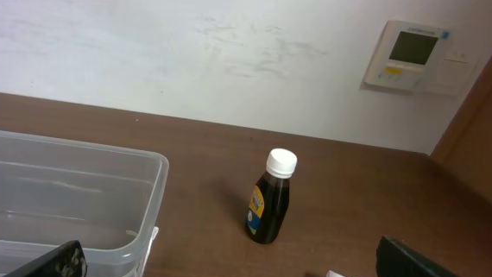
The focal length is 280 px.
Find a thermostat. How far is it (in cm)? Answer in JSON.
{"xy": [411, 49], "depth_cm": 58.0}
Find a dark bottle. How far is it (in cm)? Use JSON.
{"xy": [268, 210], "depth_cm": 31.3}
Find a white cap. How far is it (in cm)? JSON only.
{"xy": [283, 159], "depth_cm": 29.4}
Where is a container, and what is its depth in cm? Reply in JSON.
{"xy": [43, 192], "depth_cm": 29.6}
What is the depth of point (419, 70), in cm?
60.3
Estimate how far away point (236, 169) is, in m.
0.479
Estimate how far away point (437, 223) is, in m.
0.447
